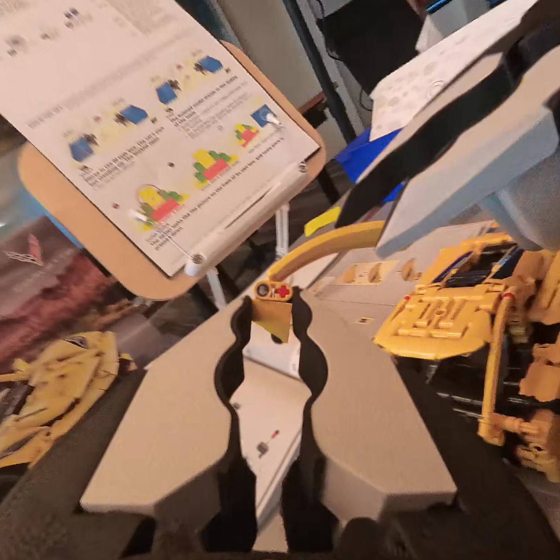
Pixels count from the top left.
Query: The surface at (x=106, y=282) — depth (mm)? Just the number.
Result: 421
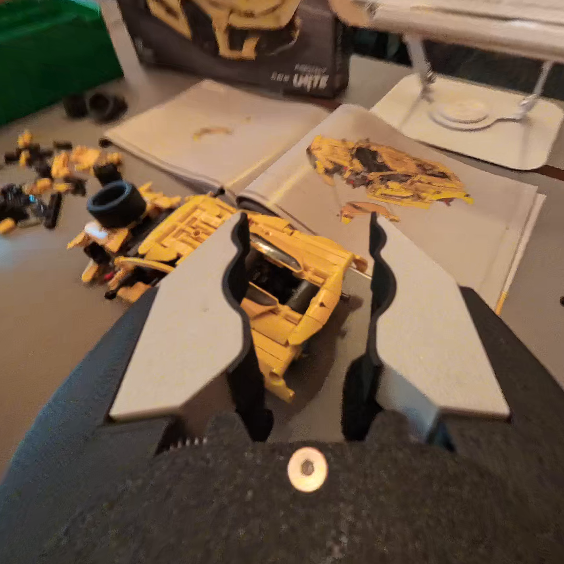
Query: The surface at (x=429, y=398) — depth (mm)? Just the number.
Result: 63
